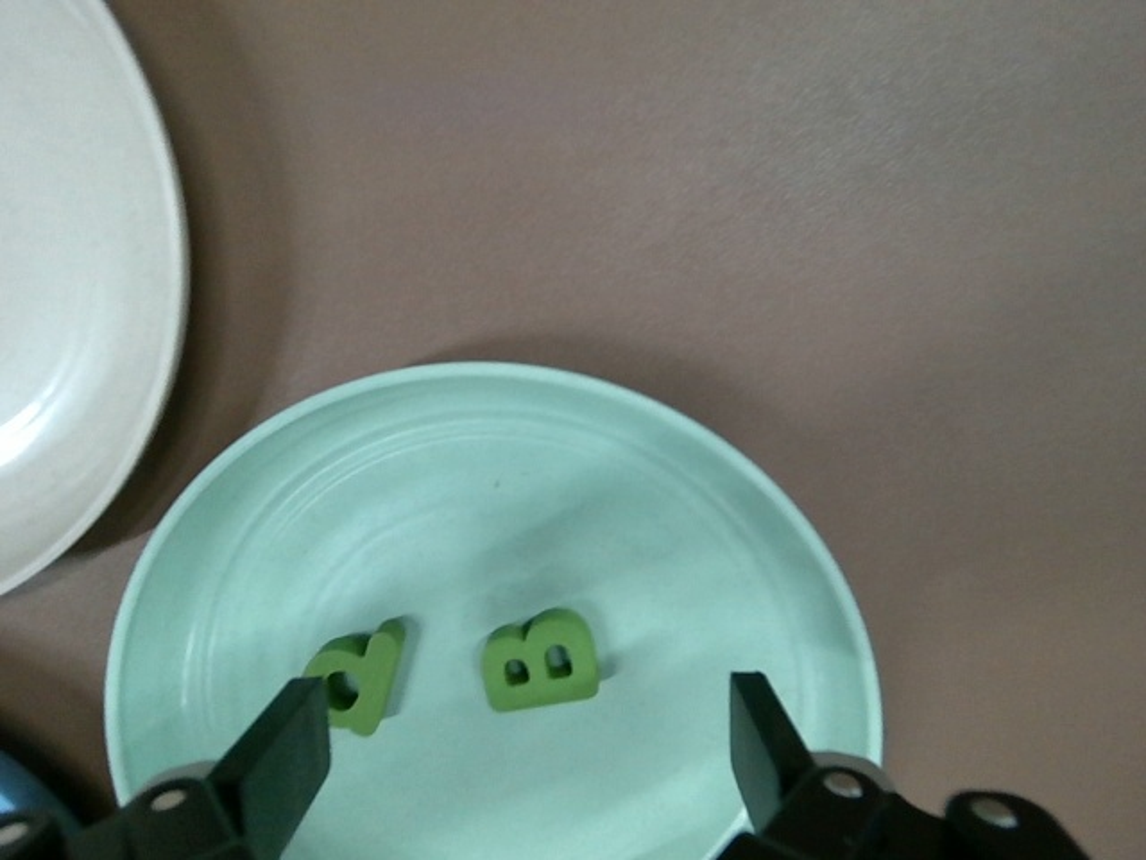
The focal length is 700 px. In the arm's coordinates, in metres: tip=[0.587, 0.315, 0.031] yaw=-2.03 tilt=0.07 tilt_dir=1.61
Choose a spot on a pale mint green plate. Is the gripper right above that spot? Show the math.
Pale mint green plate: pixel (459, 500)
Where the gripper would land: (542, 634)
Offset right in the picture ≈ -0.023 m
Offset up in the picture ≈ 0.037 m
Picture right, in the arm's axes = (cos(yaw), sin(yaw)) = (cos(-2.03), sin(-2.03)) = (-0.443, -0.896)
Picture up, in the arm's axes = (-sin(yaw), cos(yaw)) = (0.896, -0.443)
Move = offset right × picture right + offset up × picture up = -0.023 × (-0.443, -0.896) + 0.037 × (0.896, -0.443) = (0.043, 0.004) m
Target = tip + move = (0.587, 0.315) + (0.043, 0.004) = (0.630, 0.319) m
Distance to move = √(0.043² + 0.004²) = 0.043 m
Lined up (within 0.02 m)? 0.043 ≥ 0.02, so no
